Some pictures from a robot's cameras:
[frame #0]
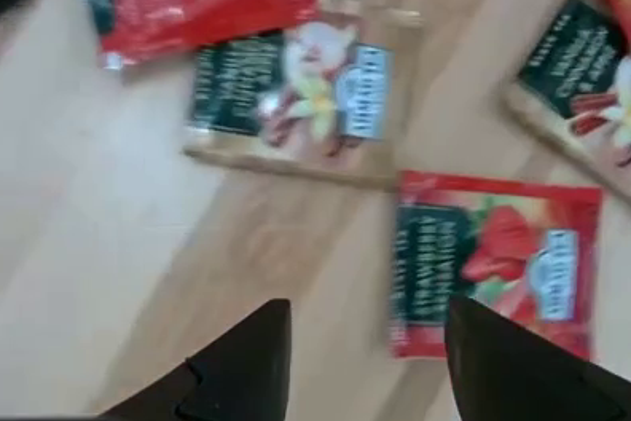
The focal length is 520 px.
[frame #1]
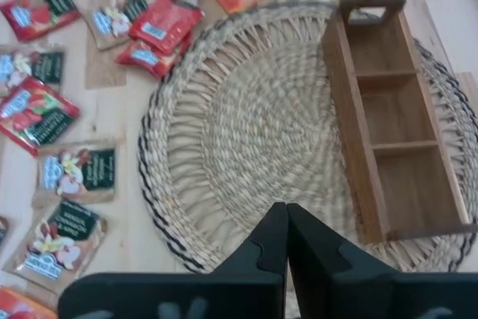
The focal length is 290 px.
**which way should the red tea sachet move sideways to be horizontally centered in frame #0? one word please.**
left

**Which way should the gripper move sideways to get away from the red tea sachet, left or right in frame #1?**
right

